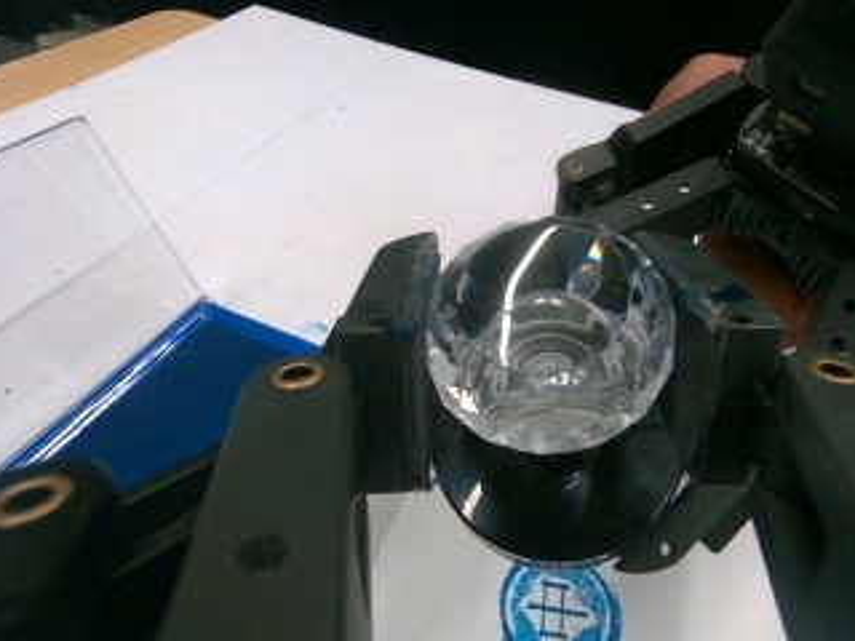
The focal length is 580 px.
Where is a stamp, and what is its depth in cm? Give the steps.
Position in the image: (557, 602)
Edges: (500, 602), (615, 602)
Size in the image = 615 - 500 = 115 px
Actual size ≈ 4.1 cm
Depth = focal length · actual size / size in the image = 580 · 4.1 / 115 = 20.7 cm
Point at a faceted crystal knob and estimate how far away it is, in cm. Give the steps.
Position in the image: (551, 321)
Edges: (551, 220), (551, 452)
Size in the image = 452 - 220 = 232 px
Actual size ≈ 3.6 cm
Depth = focal length · actual size / size in the image = 580 · 3.6 / 232 = 9.0 cm
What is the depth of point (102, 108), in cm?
38.0
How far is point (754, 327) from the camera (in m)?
0.078
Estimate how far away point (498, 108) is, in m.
0.462
